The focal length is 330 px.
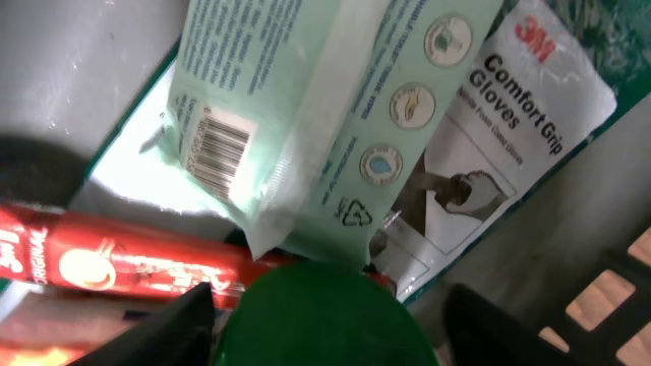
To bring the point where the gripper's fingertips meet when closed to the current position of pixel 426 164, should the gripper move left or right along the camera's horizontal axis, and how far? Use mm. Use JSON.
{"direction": "right", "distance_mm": 38}

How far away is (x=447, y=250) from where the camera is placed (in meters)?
0.144

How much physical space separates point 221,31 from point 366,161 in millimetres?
54

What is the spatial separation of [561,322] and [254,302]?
0.144m

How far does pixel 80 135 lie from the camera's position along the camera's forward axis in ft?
0.365

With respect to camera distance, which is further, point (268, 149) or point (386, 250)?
point (386, 250)

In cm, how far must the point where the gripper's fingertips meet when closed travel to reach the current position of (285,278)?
1.4

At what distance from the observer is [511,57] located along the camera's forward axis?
0.115 m

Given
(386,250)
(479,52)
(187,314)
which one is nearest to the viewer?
(187,314)

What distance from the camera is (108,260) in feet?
0.347

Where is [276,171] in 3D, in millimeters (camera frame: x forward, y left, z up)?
(100, 16, 4)

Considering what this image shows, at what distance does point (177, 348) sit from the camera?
0.082 metres

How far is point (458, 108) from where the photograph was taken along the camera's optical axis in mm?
119

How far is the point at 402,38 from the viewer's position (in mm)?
89

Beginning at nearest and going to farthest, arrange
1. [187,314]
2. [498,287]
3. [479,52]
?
[187,314]
[479,52]
[498,287]

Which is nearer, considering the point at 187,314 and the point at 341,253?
the point at 187,314

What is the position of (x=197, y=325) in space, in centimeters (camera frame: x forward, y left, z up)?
(9.3, 3.7, -4.1)

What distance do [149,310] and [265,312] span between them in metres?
0.058

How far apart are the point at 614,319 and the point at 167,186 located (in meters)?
0.180

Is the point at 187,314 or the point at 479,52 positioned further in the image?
the point at 479,52

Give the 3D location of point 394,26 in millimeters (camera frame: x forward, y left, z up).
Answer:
(88, -18, 42)

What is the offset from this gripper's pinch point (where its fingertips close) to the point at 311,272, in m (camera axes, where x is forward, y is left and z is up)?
(0.009, 0.004, 0.005)

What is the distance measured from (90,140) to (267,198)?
6.6 cm

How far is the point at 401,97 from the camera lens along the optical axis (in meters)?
0.095

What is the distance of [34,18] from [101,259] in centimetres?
7.4

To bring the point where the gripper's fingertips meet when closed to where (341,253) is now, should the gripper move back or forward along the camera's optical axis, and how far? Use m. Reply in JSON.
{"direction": "forward", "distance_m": 0.023}

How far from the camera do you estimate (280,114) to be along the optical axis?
0.094 metres
